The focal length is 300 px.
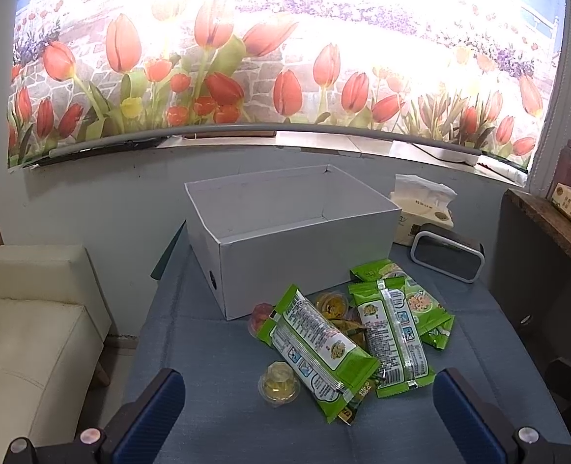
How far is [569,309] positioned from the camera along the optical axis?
859 millimetres

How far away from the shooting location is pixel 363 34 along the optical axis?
52.4 centimetres

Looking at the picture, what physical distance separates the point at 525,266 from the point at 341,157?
820mm

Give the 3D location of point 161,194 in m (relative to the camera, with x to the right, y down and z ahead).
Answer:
(-0.308, -0.100, 0.706)

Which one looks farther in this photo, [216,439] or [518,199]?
[518,199]

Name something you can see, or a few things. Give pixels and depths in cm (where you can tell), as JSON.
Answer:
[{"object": "wide tulip mural", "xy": [286, 66], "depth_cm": 55.7}, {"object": "cream sofa", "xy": [6, 345]}, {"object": "narrow ledge", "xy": [366, 142]}, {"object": "blue cloth", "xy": [268, 460], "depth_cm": 22.7}, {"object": "grey wall", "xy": [121, 197], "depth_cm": 70.0}]

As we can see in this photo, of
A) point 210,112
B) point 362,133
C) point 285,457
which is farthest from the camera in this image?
point 362,133

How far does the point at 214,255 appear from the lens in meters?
0.35

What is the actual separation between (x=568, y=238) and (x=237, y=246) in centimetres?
72.9

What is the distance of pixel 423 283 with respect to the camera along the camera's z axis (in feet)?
1.56

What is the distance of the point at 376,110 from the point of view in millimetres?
624

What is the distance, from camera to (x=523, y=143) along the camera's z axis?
66.0 cm

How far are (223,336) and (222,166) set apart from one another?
0.44 meters

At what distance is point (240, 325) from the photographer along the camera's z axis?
0.38m

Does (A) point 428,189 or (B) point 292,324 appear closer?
(B) point 292,324

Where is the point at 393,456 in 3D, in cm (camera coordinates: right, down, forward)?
(10.6, 22.2, 22.7)

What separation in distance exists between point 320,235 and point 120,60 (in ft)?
1.83

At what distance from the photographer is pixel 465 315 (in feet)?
1.34
